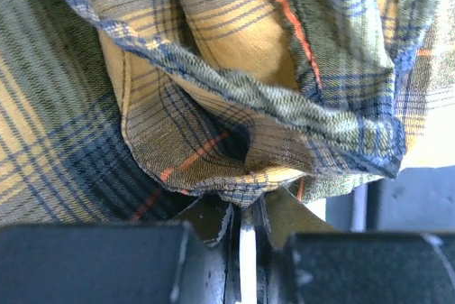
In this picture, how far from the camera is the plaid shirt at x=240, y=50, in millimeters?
Approx. 92 mm.
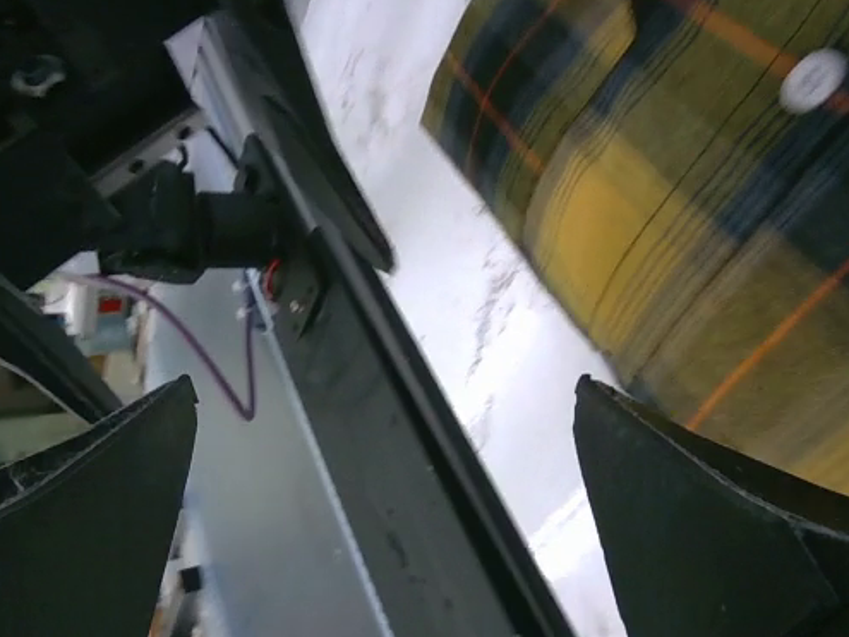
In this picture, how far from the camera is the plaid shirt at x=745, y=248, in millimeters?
Approx. 173 mm.
